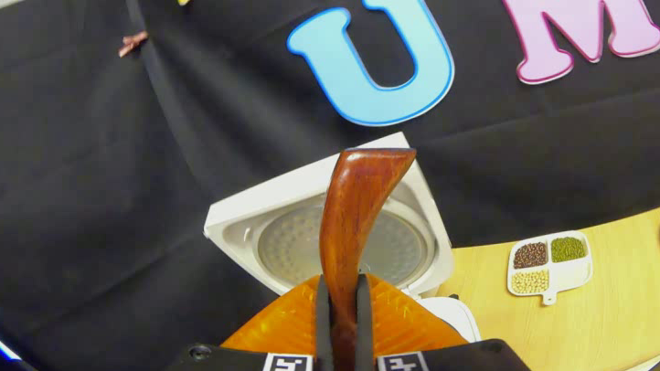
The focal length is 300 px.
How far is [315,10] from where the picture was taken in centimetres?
51.4

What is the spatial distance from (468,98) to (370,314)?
0.53 m

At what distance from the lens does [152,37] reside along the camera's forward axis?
63.8 cm

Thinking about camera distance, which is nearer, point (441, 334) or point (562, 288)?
point (441, 334)

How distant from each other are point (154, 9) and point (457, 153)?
941mm

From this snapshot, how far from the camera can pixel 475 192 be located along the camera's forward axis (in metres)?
0.60

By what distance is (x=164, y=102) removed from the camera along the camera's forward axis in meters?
0.72

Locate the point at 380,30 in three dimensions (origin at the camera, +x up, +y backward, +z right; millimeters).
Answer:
(341, -493, 99)

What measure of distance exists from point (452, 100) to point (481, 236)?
39.0 cm

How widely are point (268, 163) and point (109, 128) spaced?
57.7 cm

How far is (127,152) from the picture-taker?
784mm

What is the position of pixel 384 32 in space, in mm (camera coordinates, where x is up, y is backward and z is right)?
(336, -493, 106)

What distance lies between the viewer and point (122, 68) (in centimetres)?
70.3

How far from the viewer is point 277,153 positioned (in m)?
0.72

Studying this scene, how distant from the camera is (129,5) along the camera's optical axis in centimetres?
58.7

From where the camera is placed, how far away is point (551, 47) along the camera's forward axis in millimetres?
358

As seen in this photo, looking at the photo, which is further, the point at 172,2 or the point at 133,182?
the point at 133,182

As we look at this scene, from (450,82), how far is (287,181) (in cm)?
41.0

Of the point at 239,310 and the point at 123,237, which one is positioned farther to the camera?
the point at 239,310

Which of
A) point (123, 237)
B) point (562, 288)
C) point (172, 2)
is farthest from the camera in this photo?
point (123, 237)

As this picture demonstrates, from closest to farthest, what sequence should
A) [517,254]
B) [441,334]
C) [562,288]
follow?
[441,334] → [562,288] → [517,254]

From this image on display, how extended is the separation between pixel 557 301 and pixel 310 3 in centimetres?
81.0

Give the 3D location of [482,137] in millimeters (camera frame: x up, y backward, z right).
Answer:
(102, -529, 308)
